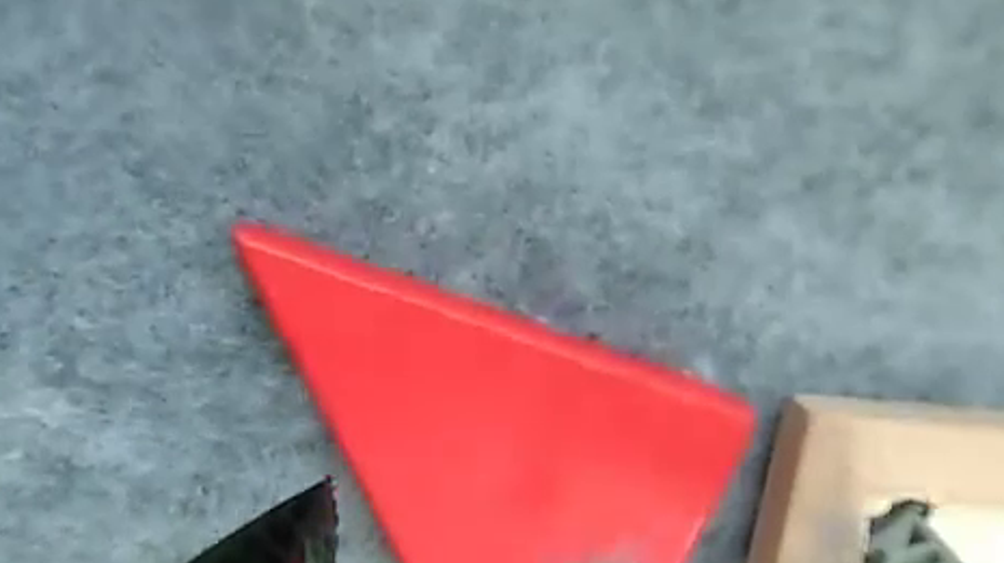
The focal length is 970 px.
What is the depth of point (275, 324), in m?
0.13
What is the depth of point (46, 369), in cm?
13.0
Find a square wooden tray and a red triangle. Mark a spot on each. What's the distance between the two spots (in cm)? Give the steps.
Square wooden tray: at (851, 456), depth ≈ 12.4 cm
Red triangle: at (543, 473), depth ≈ 12.0 cm
Gap in the image plane ≈ 4.0 cm
Depth gap = 12.4 - 12.0 = 0.4 cm
Total distance = √(gap in the image plane² + depth gap²) = √(4.0² + 0.4²) = 4.0 cm
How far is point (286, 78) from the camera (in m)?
0.12
